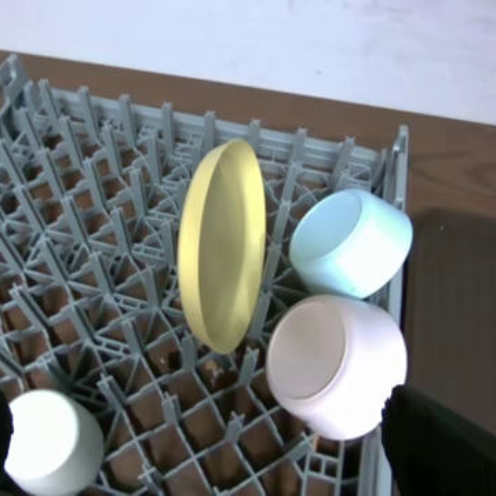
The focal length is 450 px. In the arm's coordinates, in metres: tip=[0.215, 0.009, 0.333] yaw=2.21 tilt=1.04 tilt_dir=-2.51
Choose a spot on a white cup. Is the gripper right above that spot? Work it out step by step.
White cup: pixel (48, 441)
Where the gripper would land: below the picture
Error right in the picture ~ -0.095 m
Error up in the picture ~ 0.030 m
Picture right, in the arm's axes = (cos(yaw), sin(yaw)) = (cos(2.21), sin(2.21)) = (-0.597, 0.803)
Picture up, in the arm's axes = (-sin(yaw), cos(yaw)) = (-0.803, -0.597)
Move = error right * picture right + error up * picture up = -0.095 * (-0.597, 0.803) + 0.030 * (-0.803, -0.597) = (0.033, -0.094) m
Goal = tip + move = (0.215, 0.009) + (0.033, -0.094) = (0.248, -0.085) m
Length of the move = sqrt(0.033**2 + (-0.094)**2) = 0.100 m
Lined up (within 0.02 m)? 0.100 >= 0.02, so no
